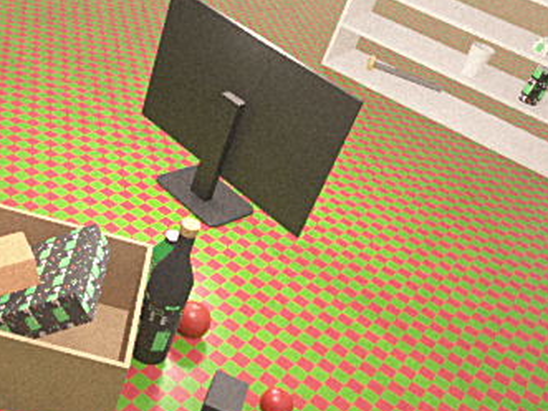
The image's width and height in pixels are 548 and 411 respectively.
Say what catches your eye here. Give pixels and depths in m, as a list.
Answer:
- box [58, 289]: 1.000 m
- bottle [166, 299]: 1.118 m
- monitor [242, 118]: 1.576 m

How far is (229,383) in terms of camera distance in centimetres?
116.8

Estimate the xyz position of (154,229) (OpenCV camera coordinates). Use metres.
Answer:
(-0.271, 0.054, 1.536)

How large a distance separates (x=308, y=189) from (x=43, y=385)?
0.735 metres

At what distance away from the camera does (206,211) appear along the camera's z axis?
5.405 ft

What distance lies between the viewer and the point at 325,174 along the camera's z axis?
1.473m

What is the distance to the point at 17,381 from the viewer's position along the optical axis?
0.981 meters

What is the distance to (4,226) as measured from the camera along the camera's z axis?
1.173m

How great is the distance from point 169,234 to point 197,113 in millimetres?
457

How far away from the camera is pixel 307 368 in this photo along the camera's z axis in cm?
134.9

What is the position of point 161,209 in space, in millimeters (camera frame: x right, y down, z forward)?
(-267, 10, 1607)

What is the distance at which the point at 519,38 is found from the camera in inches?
99.34

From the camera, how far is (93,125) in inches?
71.45
